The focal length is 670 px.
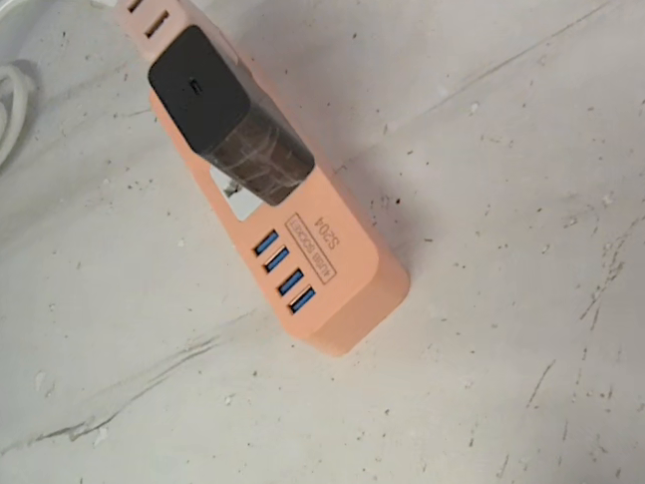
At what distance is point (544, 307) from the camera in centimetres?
25.7

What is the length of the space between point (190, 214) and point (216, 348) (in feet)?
0.234

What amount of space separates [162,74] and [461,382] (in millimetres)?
161

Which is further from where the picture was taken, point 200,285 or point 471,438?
point 200,285

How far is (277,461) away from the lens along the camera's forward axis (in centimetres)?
29.1

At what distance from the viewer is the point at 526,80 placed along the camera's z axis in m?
0.294

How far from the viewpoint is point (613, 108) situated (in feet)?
0.890

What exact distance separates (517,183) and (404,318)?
0.072 metres

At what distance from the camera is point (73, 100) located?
1.422 ft

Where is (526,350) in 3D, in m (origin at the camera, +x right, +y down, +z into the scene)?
(0.082, 0.040, 0.255)

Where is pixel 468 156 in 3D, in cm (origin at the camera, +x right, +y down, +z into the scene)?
(6.5, -3.4, 29.5)

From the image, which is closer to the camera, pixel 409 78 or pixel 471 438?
pixel 471 438

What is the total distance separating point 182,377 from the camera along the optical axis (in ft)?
1.083

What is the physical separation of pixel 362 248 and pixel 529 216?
0.071 m

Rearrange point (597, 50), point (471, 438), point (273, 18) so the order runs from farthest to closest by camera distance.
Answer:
point (273, 18)
point (597, 50)
point (471, 438)

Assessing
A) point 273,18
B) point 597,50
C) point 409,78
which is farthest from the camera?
point 273,18

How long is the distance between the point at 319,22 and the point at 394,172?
9.4 cm

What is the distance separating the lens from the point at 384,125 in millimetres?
321

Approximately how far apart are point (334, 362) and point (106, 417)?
0.423 feet

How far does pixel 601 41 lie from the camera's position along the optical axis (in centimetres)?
28.3

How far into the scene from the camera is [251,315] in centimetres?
32.3

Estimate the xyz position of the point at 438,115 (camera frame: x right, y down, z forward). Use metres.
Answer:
(0.054, -0.052, 0.309)
